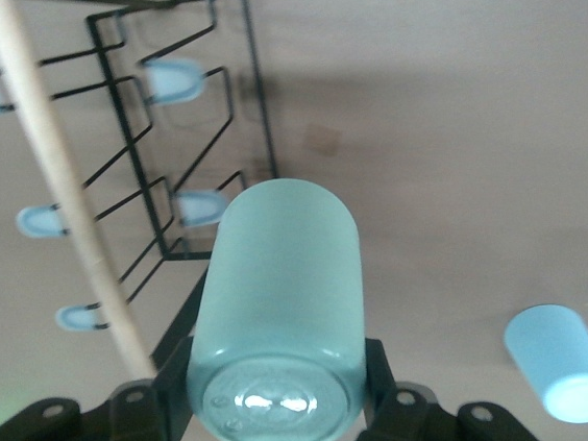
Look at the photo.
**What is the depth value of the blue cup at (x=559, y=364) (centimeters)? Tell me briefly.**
33.6 cm, roughly.

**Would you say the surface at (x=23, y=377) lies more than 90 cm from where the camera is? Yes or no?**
no

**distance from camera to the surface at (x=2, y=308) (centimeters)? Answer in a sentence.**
It's roughly 49.6 cm from the lens.

